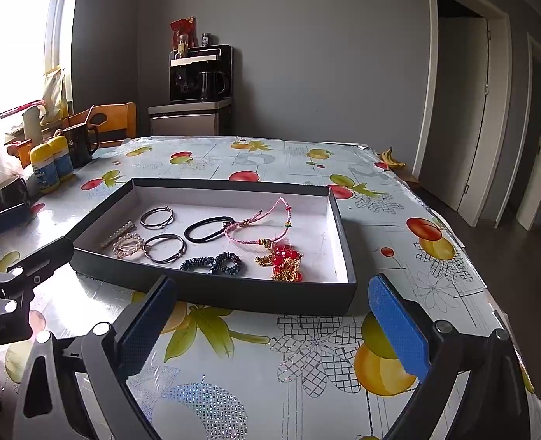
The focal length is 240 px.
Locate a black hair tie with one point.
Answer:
(209, 228)

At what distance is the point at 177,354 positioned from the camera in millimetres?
152

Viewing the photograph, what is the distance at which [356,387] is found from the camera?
13.1 centimetres

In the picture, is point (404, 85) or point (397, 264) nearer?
point (397, 264)

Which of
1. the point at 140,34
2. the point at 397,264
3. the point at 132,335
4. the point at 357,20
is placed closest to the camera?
the point at 132,335

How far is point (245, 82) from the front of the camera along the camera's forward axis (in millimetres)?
1291

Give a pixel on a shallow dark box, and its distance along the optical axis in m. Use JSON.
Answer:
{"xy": [210, 294], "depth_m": 0.183}

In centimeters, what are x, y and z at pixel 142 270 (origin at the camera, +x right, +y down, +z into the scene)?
(-10.7, 4.3, 17.7)

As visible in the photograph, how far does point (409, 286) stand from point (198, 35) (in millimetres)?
1637

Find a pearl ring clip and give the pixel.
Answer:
(127,245)

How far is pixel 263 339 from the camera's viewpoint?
169 mm

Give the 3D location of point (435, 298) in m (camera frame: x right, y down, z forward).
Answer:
(0.169, 0.082, 0.194)

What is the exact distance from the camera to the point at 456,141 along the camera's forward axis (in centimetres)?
159.2

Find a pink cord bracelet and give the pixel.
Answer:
(261, 224)

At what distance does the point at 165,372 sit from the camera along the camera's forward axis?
13.6 cm

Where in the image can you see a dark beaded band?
[212,263]

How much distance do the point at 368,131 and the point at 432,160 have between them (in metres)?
0.875

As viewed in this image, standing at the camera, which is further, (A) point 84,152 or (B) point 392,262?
(A) point 84,152

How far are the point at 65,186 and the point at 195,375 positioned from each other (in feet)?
1.734

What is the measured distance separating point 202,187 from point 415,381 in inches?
12.93

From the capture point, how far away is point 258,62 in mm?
1218

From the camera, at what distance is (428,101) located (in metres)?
1.205
